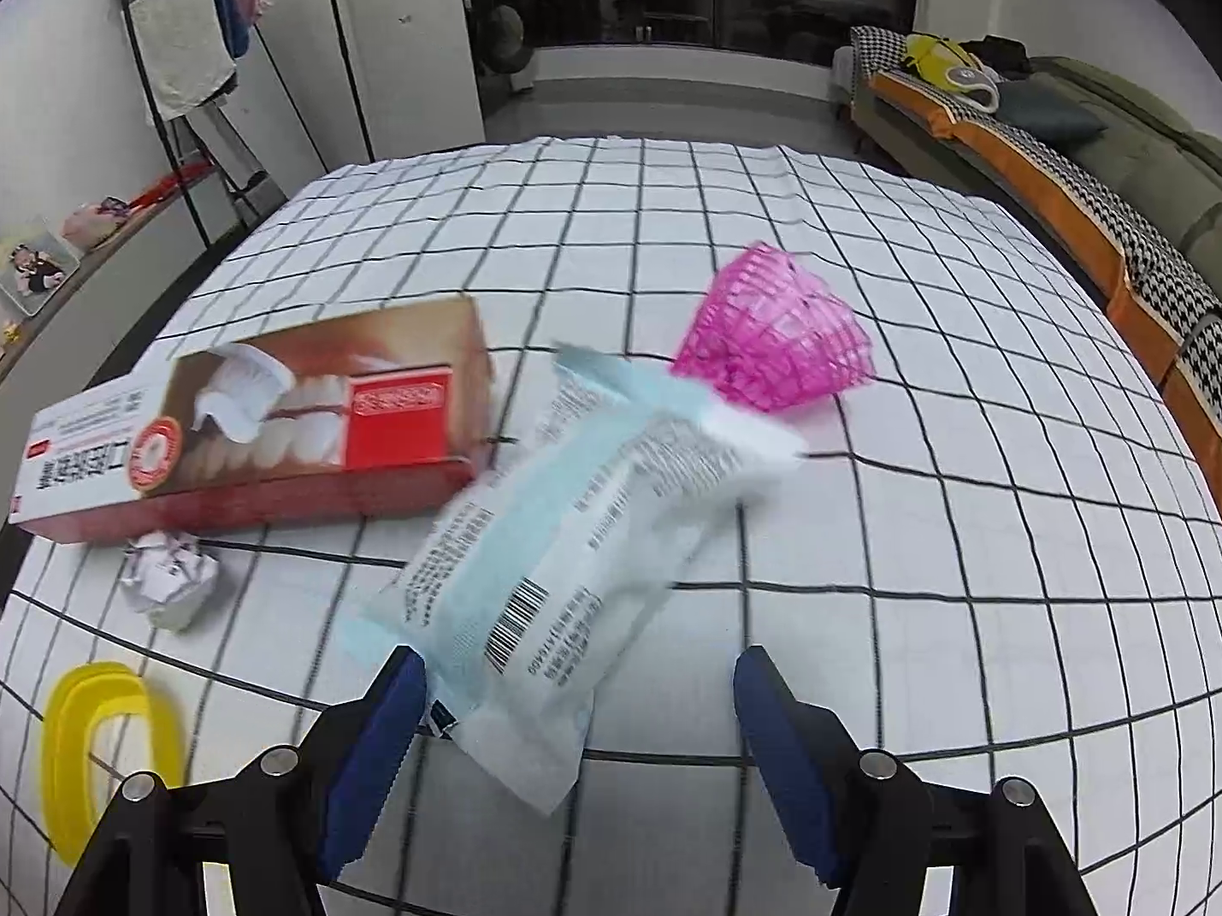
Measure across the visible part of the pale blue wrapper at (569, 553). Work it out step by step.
Actual size ≈ 5.7 cm
Endpoints: (473, 485), (656, 614)
Size in the image = √((656 - 473)² + (614 - 485)²) = 224 px
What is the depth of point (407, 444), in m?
0.119
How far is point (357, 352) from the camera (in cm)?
12.7
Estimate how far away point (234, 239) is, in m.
1.095
